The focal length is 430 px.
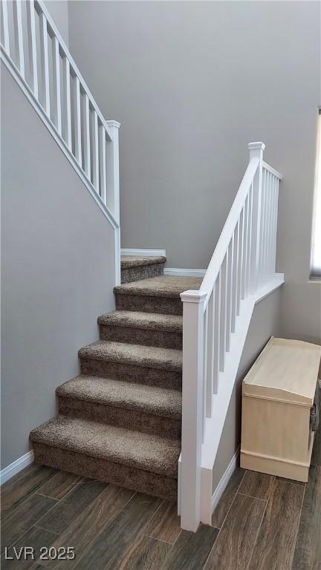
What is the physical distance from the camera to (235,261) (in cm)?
244

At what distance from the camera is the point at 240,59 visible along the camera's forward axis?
11.7 feet

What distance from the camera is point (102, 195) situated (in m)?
3.13

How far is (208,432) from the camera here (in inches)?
81.8

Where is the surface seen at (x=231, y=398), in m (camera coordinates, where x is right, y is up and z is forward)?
(0.38, -0.62, 2.32)

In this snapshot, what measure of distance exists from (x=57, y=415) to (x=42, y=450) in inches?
10.8

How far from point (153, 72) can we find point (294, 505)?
141 inches

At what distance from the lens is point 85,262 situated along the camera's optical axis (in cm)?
287

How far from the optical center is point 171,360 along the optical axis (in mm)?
2590

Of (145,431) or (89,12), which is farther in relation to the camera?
(89,12)

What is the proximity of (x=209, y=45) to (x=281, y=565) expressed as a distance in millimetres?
3709

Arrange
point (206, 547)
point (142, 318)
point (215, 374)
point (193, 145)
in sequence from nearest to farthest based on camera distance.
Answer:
point (206, 547) < point (215, 374) < point (142, 318) < point (193, 145)

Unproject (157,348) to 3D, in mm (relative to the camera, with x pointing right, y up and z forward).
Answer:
(-22, -423, 2852)

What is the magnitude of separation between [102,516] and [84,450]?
0.38 m

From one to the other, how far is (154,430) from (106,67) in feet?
11.1

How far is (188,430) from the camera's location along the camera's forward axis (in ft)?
6.36

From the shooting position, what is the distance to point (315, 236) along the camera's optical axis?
139 inches

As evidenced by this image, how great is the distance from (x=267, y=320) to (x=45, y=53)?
229 centimetres

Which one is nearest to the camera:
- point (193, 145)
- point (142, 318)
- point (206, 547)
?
point (206, 547)

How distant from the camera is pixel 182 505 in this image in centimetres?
196

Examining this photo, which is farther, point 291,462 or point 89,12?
point 89,12

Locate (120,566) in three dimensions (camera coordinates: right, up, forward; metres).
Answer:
(-0.16, -1.15, 1.74)

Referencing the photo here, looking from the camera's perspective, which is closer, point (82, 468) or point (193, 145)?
point (82, 468)
